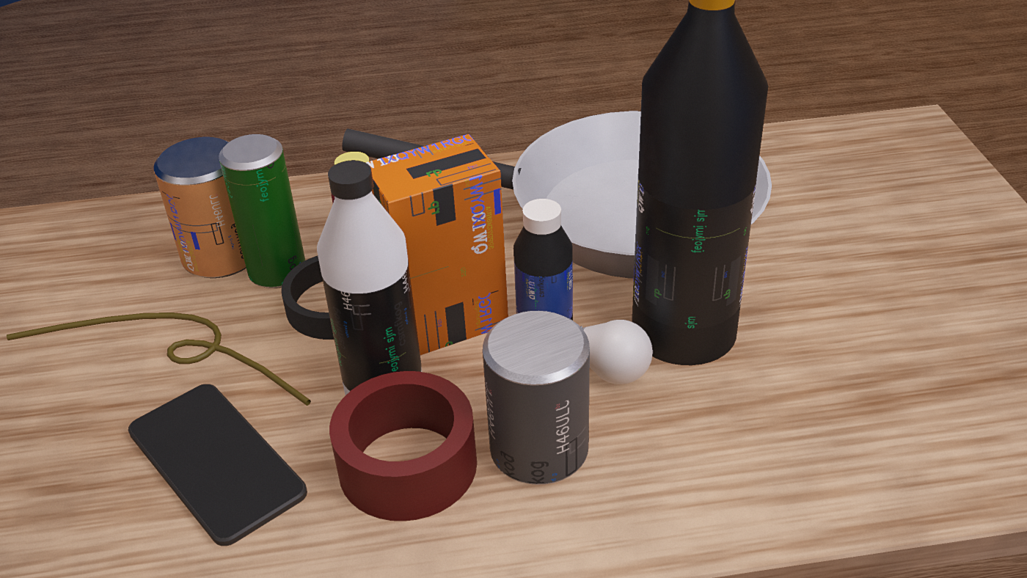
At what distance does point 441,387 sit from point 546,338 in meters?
0.101

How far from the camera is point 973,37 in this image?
8.561 ft

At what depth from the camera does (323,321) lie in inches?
35.57

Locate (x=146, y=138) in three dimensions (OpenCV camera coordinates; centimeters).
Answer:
(-81.4, -33.3, 239.2)

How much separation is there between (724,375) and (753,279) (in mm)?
128

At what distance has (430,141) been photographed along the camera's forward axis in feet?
7.668

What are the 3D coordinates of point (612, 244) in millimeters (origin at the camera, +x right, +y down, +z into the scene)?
(91, -41, 997)

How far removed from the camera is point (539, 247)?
2.775ft

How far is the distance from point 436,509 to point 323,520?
8.1 centimetres

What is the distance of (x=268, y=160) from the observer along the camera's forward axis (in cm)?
89.3

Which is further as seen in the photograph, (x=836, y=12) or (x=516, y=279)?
(x=836, y=12)

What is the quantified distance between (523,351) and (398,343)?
121mm

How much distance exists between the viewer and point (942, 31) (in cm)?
264.2

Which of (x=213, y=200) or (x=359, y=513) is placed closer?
(x=359, y=513)

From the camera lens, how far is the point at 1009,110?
234.7 cm

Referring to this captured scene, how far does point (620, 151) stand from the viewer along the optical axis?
3.622 ft

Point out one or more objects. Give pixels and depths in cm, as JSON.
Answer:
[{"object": "bottle", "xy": [543, 261], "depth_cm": 84.9}, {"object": "box", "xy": [448, 236], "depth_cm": 83.6}]

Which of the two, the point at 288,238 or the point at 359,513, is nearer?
the point at 359,513
